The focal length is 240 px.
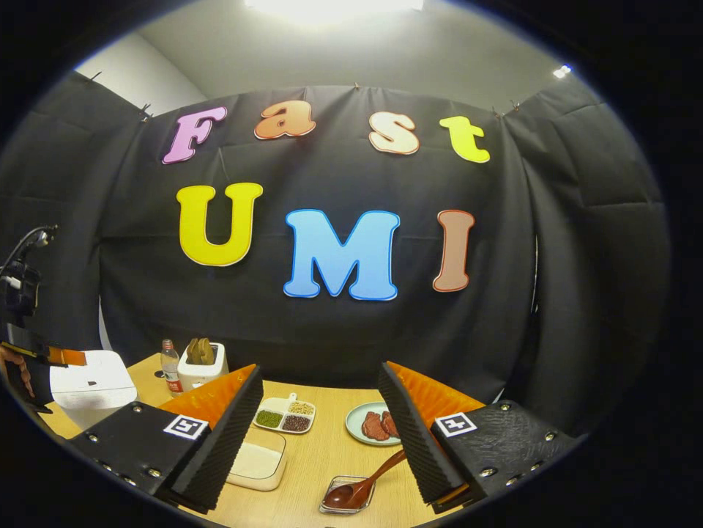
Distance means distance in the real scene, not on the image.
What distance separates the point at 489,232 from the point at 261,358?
3.128ft

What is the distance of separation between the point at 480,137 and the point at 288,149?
0.825 m

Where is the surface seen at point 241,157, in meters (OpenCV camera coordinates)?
(-0.378, -0.436, 0.697)

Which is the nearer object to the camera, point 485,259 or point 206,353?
point 206,353

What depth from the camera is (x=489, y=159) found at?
788mm

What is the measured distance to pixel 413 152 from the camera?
76.7cm

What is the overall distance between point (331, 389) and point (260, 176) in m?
0.828

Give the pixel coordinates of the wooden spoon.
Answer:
(362, 484)

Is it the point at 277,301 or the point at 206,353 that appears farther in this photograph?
the point at 277,301

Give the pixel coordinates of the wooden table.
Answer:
[318,455]

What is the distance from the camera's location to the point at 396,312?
0.734 m

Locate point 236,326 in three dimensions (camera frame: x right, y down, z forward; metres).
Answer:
(-0.371, 0.235, 0.687)

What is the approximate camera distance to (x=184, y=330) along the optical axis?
660mm

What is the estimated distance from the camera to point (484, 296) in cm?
74.7

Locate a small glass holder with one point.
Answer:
(339, 506)

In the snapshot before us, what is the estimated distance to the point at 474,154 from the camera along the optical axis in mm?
786

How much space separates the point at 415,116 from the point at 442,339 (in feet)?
3.239

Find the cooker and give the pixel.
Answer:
(91, 385)

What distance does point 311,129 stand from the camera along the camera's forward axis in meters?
0.731

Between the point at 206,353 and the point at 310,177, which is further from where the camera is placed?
the point at 310,177

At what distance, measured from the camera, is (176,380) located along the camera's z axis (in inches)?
16.66
